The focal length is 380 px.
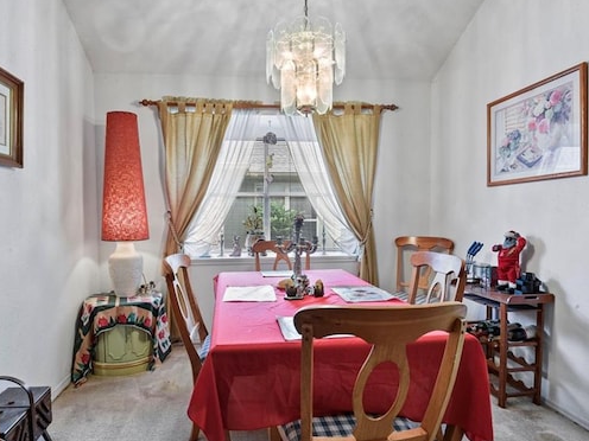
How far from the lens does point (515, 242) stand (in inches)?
106

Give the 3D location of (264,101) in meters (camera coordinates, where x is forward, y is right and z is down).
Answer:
(3.55, -0.29, -1.13)

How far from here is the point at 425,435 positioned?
4.14 feet

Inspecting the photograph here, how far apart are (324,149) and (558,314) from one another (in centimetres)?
214

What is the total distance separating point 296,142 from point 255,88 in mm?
635

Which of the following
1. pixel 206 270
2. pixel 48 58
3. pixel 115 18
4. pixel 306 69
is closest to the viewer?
pixel 306 69

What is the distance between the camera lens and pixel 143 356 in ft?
9.43

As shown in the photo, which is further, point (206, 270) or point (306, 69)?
point (206, 270)

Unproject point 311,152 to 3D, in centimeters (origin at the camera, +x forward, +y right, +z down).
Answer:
(366, 16, -66)

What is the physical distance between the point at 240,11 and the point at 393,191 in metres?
2.15

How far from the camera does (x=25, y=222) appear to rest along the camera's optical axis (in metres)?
2.08

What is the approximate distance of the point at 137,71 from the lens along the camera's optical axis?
3.31 meters

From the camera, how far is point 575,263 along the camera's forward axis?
2.39m

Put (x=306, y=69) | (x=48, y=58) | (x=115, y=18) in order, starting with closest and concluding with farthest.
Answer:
(x=306, y=69) < (x=48, y=58) < (x=115, y=18)

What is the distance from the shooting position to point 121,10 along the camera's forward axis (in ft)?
9.13

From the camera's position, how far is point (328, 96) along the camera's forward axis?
2.04 metres

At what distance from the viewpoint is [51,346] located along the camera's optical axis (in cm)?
240

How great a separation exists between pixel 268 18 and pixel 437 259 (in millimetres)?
2293

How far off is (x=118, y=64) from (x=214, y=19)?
0.96 m

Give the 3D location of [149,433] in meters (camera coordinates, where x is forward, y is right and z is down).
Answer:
(2.09, -0.81, 1.17)

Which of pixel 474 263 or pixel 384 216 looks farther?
pixel 384 216

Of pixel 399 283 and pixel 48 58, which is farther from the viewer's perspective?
pixel 399 283

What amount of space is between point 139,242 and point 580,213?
3248 mm
